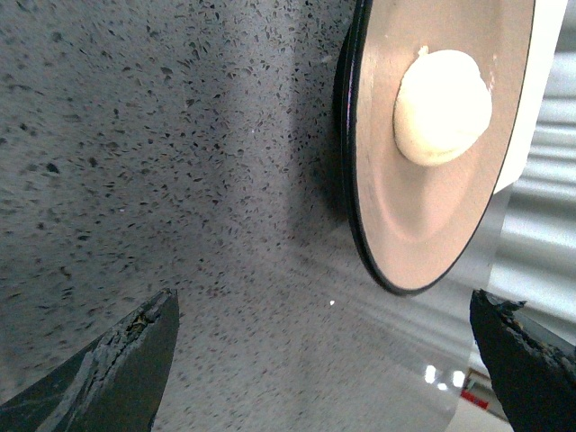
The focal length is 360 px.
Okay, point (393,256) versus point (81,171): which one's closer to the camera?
point (81,171)
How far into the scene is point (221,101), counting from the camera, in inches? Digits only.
5
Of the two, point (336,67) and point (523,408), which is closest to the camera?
point (523,408)
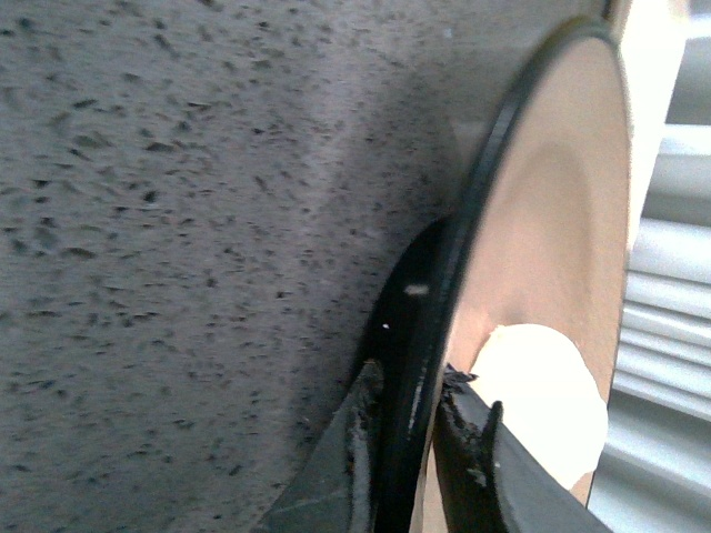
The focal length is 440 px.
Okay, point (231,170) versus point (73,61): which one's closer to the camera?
point (73,61)
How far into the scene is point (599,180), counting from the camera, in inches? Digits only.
7
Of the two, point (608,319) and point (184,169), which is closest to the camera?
point (184,169)
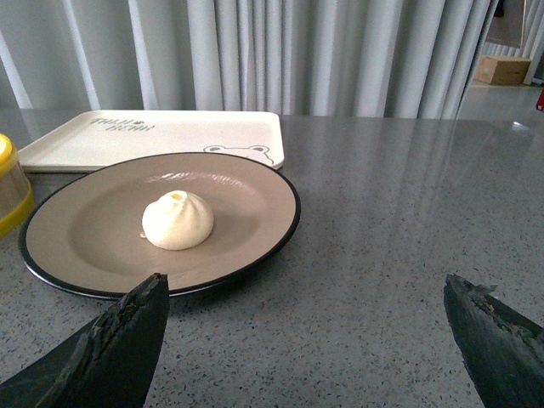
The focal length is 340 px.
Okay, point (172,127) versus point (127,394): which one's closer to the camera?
point (127,394)
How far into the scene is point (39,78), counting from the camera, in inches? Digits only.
28
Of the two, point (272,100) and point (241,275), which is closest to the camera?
point (241,275)
